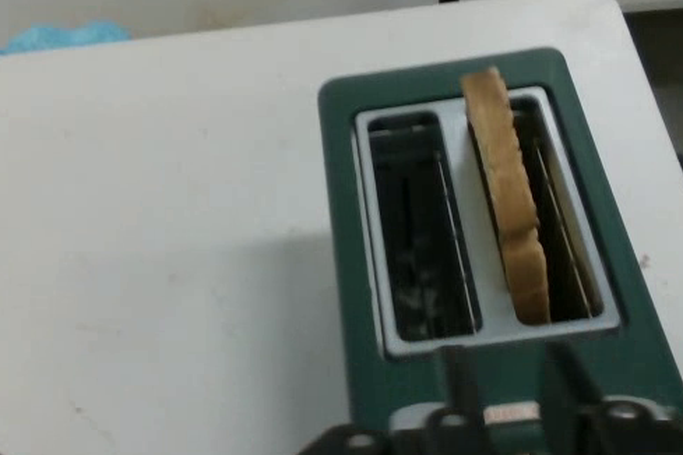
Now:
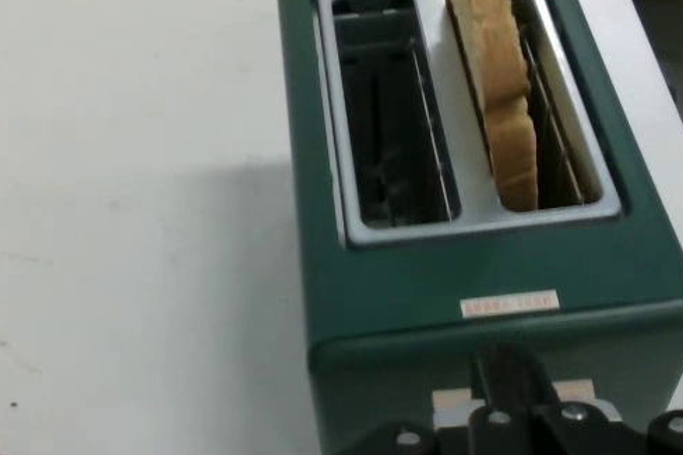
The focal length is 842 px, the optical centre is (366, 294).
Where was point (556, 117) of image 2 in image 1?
[565, 228]
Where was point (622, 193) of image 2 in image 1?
[621, 306]
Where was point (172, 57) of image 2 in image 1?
[219, 134]
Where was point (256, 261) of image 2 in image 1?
[300, 329]
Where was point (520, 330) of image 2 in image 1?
[533, 434]
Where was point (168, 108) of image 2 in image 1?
[217, 183]
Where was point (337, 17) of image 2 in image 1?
[372, 135]
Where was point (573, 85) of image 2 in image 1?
[579, 204]
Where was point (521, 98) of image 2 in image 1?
[532, 229]
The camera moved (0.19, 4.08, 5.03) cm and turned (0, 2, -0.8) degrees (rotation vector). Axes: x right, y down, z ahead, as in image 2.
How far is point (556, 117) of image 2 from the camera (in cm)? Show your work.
In image 1: (565, 228)
Lens distortion: small
With the camera's turn undone = (565, 228) rotated by (0, -2, 0.8) degrees = (535, 231)
Shift in y = 231 - 117 = 114 px
Pixels from centre = 231 - 294 = -63 px
Depth = (focal length * move down - pixels from centre * move ahead) / shift = (842 * 4.08 - (-63) * 5.03) / 114 = (3435.36 - (-316.89)) / 114 = 3752.25 / 114 = 32.9 cm
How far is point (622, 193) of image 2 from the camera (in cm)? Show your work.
In image 1: (621, 306)
Lens distortion: small
With the camera's turn undone = (621, 306) rotated by (0, -2, 0.8) degrees = (589, 309)
Shift in y = 309 - 193 = 116 px
Pixels from centre = 309 - 294 = 15 px
Depth = (focal length * move down - pixels from centre * move ahead) / shift = (842 * 4.08 - 15 * 5.03) / 116 = (3435.36 - 75.45) / 116 = 3359.91 / 116 = 29.0 cm
